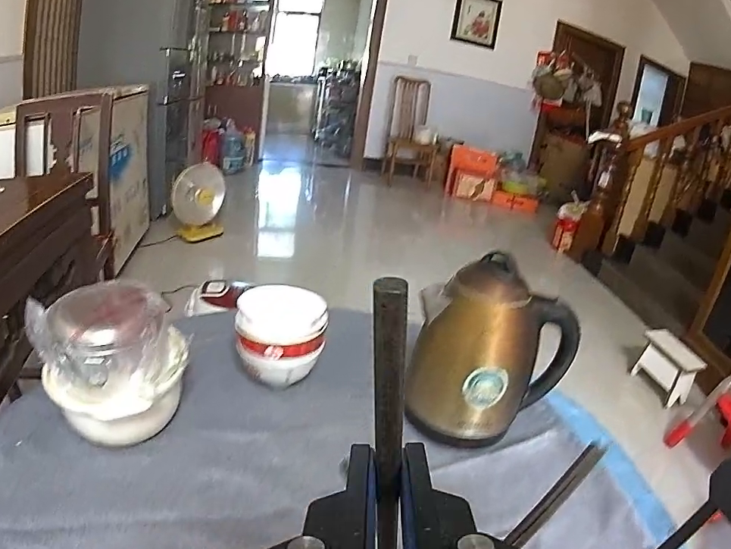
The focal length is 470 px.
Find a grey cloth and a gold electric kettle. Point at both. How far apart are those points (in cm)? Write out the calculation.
Grey cloth: pixel (75, 520), depth ≈ 37.9 cm
Gold electric kettle: pixel (479, 339), depth ≈ 50.7 cm
Offset across the image ≈ 46.2 cm
Depth offset = 50.7 - 37.9 = 12.8 cm
Distance = √(offset across the image² + depth offset²) = √(46.2² + 12.8²) = 47.9 cm
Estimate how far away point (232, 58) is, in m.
3.641
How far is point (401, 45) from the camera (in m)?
3.868
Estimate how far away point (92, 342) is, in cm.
40.1
